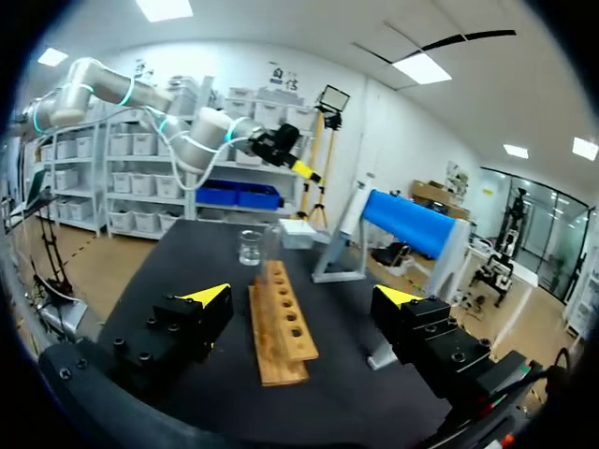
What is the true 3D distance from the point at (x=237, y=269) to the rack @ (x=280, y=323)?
29 centimetres
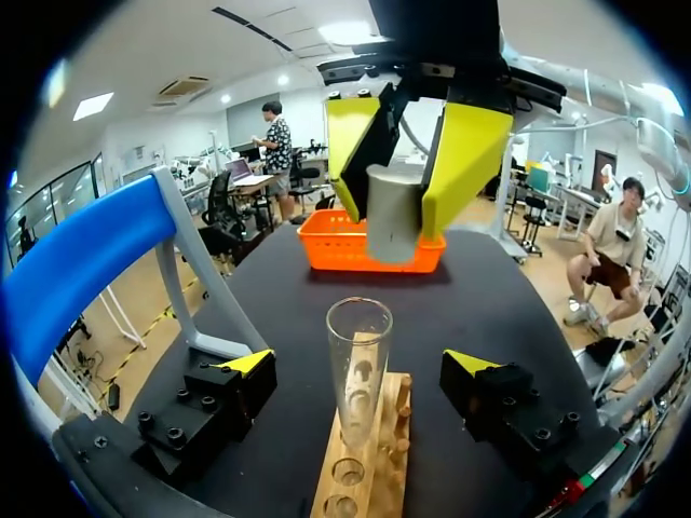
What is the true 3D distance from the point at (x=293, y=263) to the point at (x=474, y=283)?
40 centimetres
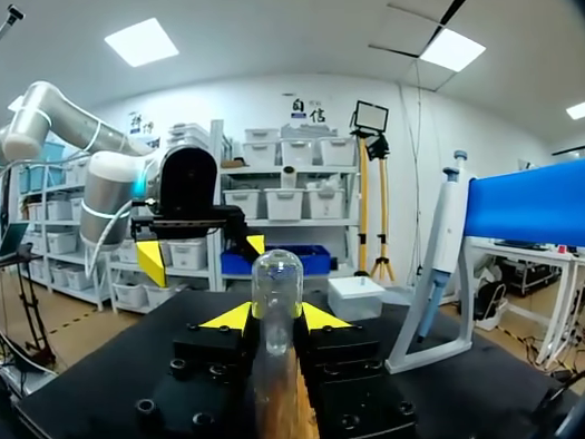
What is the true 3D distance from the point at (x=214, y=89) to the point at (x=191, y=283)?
214 centimetres
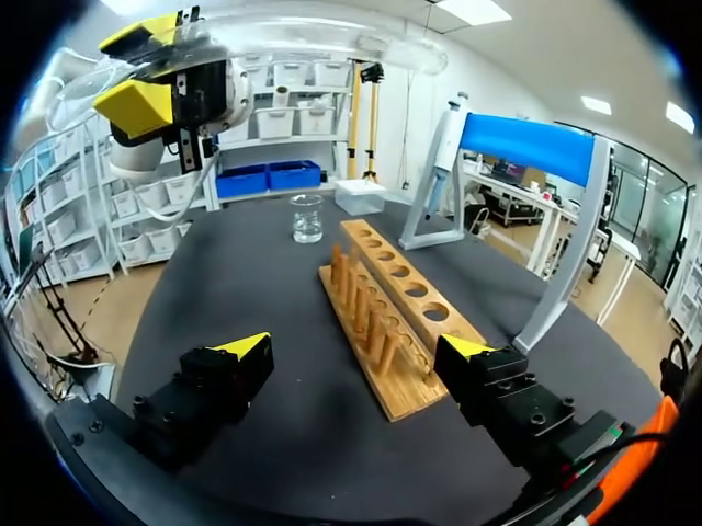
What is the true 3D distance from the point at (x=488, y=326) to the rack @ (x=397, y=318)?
13 centimetres
